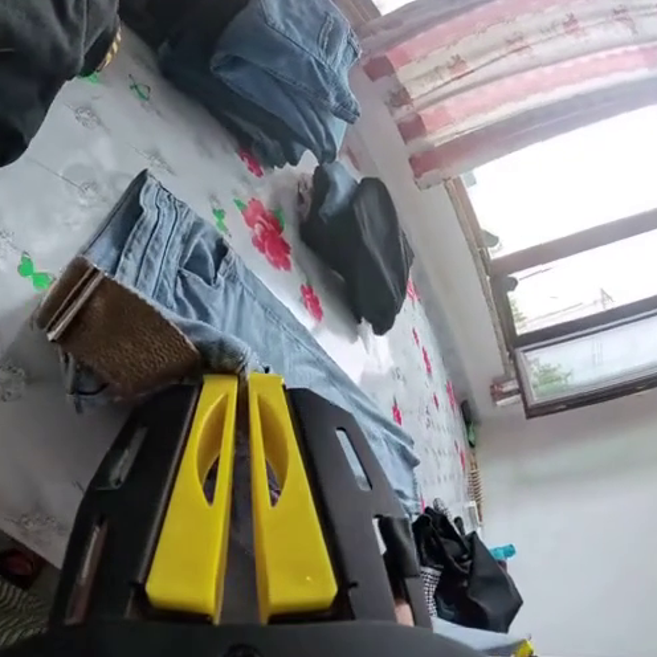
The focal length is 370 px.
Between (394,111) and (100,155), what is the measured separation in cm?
187.9

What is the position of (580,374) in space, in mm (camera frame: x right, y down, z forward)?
(1870, 274, 2432)

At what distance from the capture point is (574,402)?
219.2 centimetres

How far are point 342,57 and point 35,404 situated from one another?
851 millimetres

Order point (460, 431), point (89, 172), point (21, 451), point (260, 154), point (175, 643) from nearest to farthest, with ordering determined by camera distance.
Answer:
point (175, 643) < point (21, 451) < point (89, 172) < point (260, 154) < point (460, 431)

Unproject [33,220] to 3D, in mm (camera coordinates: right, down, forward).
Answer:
(-284, -118, 287)

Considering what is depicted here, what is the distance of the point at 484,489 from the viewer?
94.71 inches

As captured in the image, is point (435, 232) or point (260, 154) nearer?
point (260, 154)

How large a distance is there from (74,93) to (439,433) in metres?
1.777

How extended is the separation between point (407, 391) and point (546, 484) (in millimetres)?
1681

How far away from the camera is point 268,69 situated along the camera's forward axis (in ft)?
1.844

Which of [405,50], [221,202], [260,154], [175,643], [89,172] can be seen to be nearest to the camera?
[175,643]

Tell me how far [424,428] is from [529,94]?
1.803m

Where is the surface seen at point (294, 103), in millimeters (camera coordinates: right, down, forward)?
(-48, -432, 652)

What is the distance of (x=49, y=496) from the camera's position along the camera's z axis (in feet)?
0.742

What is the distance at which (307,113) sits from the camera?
2.230 feet

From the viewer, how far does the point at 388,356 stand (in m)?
1.237

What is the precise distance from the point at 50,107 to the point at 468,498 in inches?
98.62

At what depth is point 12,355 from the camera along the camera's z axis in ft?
0.756

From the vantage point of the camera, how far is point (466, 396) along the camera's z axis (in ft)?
9.247

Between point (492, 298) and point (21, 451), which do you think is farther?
point (492, 298)

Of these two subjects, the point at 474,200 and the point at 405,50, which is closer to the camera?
the point at 405,50

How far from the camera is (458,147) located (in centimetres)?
188.6
